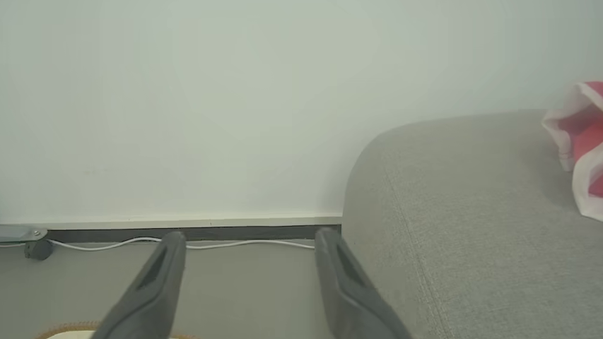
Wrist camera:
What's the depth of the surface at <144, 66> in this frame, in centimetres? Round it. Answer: approx. 66 centimetres
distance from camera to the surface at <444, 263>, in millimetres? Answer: approx. 303 millimetres
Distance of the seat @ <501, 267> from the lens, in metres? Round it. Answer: approx. 0.28 metres
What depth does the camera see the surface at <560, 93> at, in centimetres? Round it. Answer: approx. 70 centimetres
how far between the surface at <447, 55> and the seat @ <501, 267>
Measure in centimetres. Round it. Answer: approx. 48 centimetres
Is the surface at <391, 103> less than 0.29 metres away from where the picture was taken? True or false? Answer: false
